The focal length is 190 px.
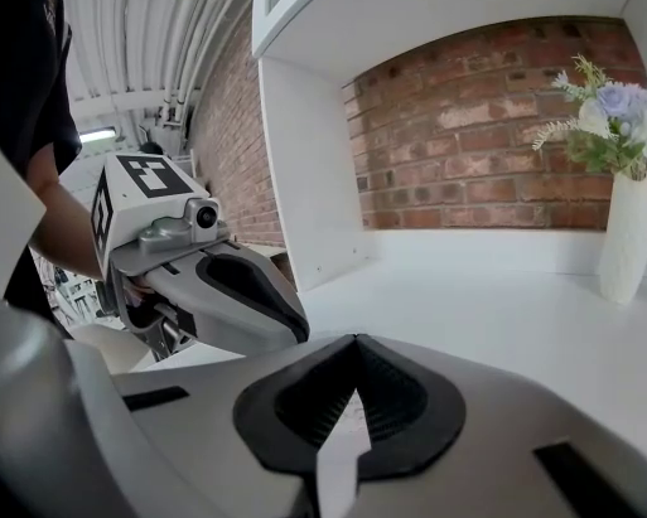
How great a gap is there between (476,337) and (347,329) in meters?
0.169

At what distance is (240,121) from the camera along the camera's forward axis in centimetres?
105.7

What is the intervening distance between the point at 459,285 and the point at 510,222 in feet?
0.677

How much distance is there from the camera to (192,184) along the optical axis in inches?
5.83

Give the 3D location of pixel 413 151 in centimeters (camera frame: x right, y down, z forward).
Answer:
(22.3, -27.5, 40.7)

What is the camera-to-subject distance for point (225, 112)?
1210 mm

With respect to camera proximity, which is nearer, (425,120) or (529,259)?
(529,259)

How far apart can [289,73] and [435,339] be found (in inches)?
21.97

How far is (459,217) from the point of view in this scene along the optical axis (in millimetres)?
380

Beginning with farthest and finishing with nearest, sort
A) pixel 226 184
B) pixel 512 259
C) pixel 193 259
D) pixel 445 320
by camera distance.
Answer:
1. pixel 226 184
2. pixel 512 259
3. pixel 445 320
4. pixel 193 259

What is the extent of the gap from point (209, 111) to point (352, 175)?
6.642 ft

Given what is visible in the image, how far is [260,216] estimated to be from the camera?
1183 millimetres

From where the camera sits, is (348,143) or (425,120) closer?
(425,120)

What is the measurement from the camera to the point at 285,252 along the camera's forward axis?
102.5cm

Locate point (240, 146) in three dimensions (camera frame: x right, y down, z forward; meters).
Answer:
(-0.584, -0.736, 1.141)

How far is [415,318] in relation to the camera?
0.816ft

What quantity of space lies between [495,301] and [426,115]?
439 mm

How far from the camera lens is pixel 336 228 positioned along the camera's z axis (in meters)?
0.458

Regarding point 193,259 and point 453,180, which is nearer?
point 193,259

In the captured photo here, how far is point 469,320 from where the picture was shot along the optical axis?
0.673ft

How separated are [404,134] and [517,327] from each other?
0.485 metres

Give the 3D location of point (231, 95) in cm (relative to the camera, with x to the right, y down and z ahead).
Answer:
(-72.3, -115.8, 107.2)

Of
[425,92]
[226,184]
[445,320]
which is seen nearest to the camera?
[445,320]
